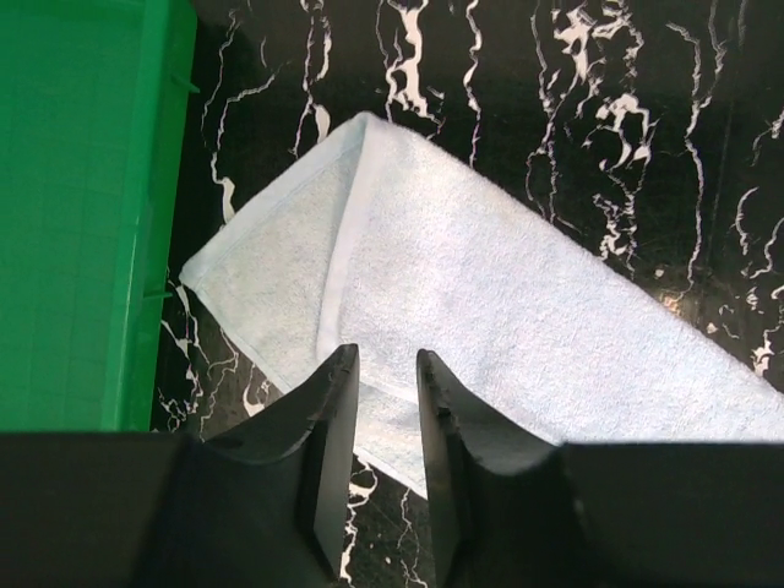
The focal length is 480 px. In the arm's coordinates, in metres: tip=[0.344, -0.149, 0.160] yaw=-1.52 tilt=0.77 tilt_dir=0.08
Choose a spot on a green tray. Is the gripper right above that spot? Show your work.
Green tray: at (96, 70)
Spot straight below the gripper: (396, 305)
Offset right in the picture ≈ -0.187 m
Offset up in the picture ≈ 0.143 m
Picture right, in the arm's axes = (cos(yaw), sin(yaw)) = (cos(-1.52), sin(-1.52)) = (0.051, -0.999)
Picture up, in the arm's axes = (-sin(yaw), cos(yaw)) = (0.999, 0.051)
Move = offset right × picture right + offset up × picture up = -0.187 × (0.051, -0.999) + 0.143 × (0.999, 0.051) = (0.133, 0.194) m
Target = tip + move = (0.344, -0.149) + (0.133, 0.194) = (0.477, 0.045) m
Distance to move = √(0.133² + 0.194²) = 0.235 m
Lined up (within 0.02 m)? 0.235 ≥ 0.02, so no
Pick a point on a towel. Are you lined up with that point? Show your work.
Towel: at (382, 248)
Spot straight below the gripper: (396, 305)
Offset right in the picture ≈ -0.008 m
Offset up in the picture ≈ 0.035 m
Picture right, in the arm's axes = (cos(yaw), sin(yaw)) = (cos(-1.52), sin(-1.52)) = (0.051, -0.999)
Picture up, in the arm's axes = (-sin(yaw), cos(yaw)) = (0.999, 0.051)
Move = offset right × picture right + offset up × picture up = -0.008 × (0.051, -0.999) + 0.035 × (0.999, 0.051) = (0.035, 0.010) m
Target = tip + move = (0.344, -0.149) + (0.035, 0.010) = (0.379, -0.139) m
Distance to move = √(0.035² + 0.010²) = 0.036 m
Lined up (within 0.02 m)? 0.036 ≥ 0.02, so no
